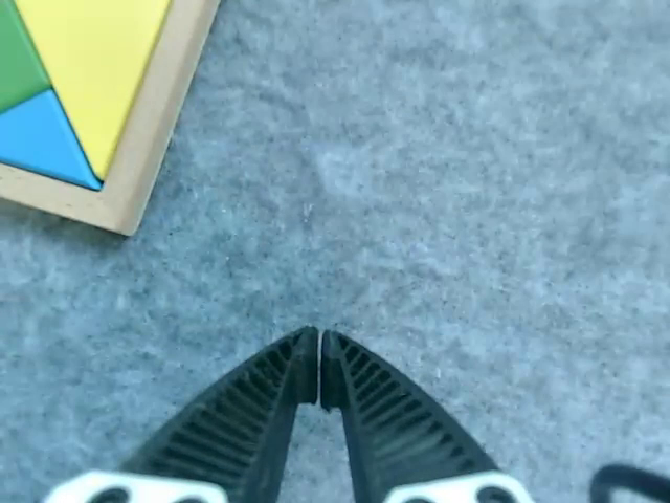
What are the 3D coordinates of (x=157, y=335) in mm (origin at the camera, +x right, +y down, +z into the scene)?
(-54, 24, 136)

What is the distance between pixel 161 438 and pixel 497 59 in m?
0.136

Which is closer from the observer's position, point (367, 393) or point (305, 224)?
point (367, 393)

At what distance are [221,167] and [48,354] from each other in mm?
73

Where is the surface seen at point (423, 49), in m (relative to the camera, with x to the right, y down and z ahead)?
(0.023, -0.062, 0.146)

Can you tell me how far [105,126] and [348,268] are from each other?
3.13 inches

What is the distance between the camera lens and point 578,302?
13.6 centimetres

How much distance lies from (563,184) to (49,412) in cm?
16.1

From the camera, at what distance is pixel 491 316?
13.5 centimetres

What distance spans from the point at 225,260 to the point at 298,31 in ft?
0.244

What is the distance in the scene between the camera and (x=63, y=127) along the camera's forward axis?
13.3 centimetres

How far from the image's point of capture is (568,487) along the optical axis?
12.9 centimetres

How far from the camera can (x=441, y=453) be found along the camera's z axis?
83 mm

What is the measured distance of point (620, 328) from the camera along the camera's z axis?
135 mm

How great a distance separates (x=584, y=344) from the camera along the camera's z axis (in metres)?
0.134

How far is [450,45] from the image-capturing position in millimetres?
146

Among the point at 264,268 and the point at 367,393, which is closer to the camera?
the point at 367,393

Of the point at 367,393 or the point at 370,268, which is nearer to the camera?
the point at 367,393

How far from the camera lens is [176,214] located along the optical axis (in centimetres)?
14.1

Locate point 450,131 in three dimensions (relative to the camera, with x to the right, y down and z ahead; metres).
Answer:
(0.031, -0.036, 0.143)

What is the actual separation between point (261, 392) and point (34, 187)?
9.2cm
